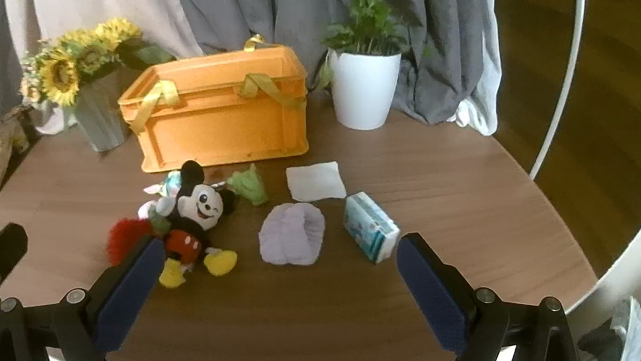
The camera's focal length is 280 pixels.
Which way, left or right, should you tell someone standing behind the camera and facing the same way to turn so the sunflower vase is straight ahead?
left
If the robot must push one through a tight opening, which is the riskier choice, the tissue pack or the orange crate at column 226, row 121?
the orange crate
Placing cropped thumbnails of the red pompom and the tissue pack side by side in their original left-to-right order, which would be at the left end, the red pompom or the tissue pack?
the red pompom
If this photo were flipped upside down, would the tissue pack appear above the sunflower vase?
yes
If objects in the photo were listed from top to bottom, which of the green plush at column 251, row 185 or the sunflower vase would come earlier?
the sunflower vase
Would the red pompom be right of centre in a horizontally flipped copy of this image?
yes
